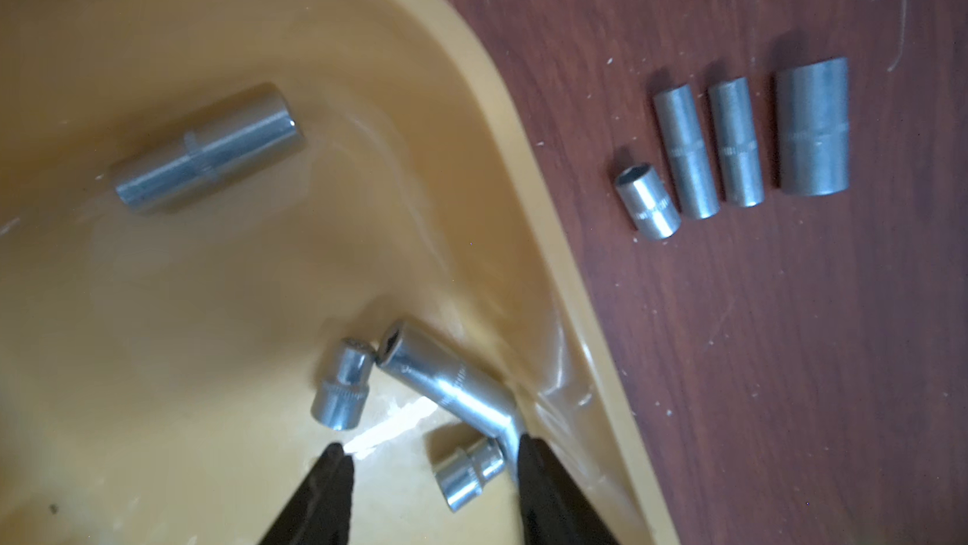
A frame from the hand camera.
Pulling a blind down over this picture from the top, which disappears first: the stepped socket at pixel <208, 149> or the short socket at pixel <469, 472>?
the stepped socket

Is the stepped socket at pixel <208, 149> lost if only the right half of the frame is kept?
yes

Poking the stepped socket at pixel <208, 149> so it drifts away from the short socket at pixel <469, 472>: left or right side, as the camera sees it?
right

